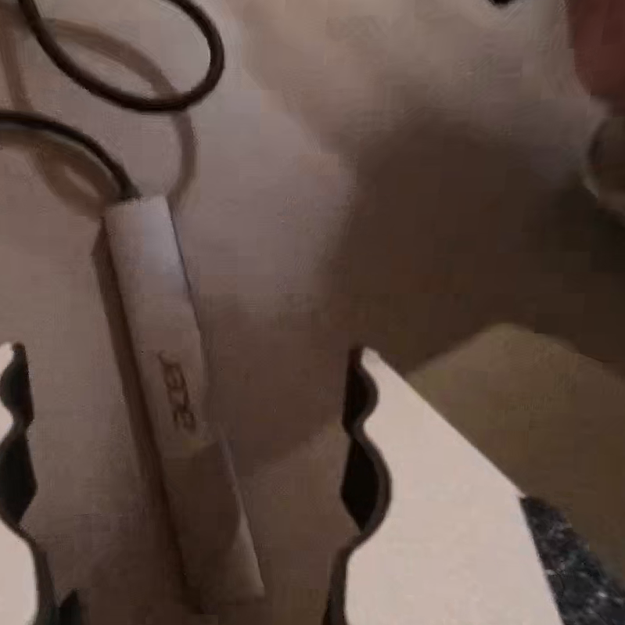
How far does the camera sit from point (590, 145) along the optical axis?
25.2 cm

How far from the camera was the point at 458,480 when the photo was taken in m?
0.10

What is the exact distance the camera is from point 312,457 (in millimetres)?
188

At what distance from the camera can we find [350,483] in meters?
0.11

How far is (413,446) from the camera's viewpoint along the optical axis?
10.4 centimetres

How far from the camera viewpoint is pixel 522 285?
0.750 ft

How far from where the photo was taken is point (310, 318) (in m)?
0.20

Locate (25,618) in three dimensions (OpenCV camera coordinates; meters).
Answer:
(-0.032, 0.035, 0.062)

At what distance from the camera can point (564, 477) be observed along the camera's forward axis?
0.21 m

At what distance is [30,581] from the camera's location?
67 millimetres
